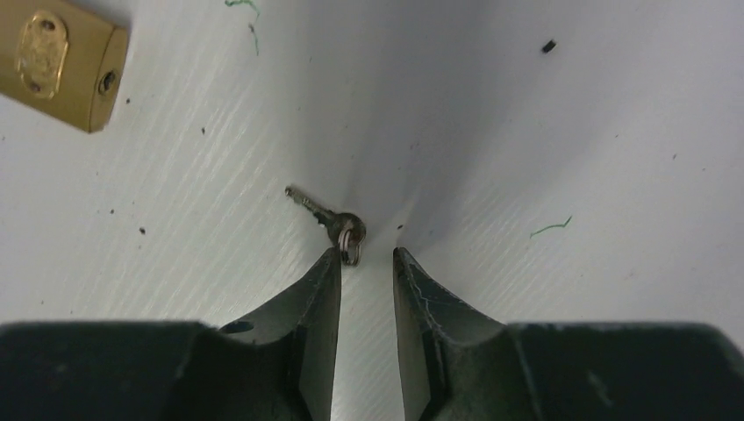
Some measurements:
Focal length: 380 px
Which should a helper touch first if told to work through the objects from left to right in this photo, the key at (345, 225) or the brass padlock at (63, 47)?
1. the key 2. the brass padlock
2.
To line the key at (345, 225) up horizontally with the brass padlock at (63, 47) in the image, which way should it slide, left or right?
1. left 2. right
1.
